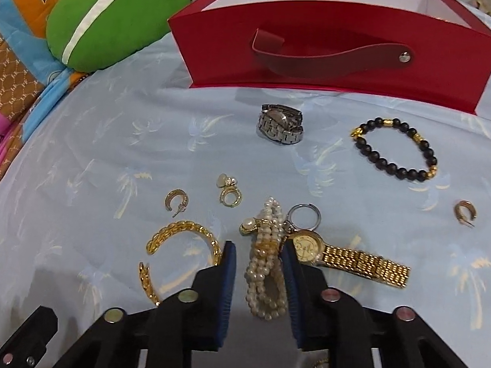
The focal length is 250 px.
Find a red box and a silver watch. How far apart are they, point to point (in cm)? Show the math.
Red box: pixel (310, 28), depth ~ 17.6 cm
Silver watch: pixel (279, 122), depth ~ 18.8 cm
Gap in the image plane ~ 8.9 cm
Depth gap = 18.8 - 17.6 = 1.2 cm
Distance = sqrt(gap in the image plane**2 + depth gap**2) = sqrt(8.9**2 + 1.2**2) = 9.0 cm
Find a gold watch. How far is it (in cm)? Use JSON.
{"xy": [313, 252], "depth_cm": 13.5}
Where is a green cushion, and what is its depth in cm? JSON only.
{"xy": [135, 21], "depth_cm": 39.5}
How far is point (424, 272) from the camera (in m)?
0.116
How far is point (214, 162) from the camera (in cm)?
19.3
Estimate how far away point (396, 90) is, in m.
0.198
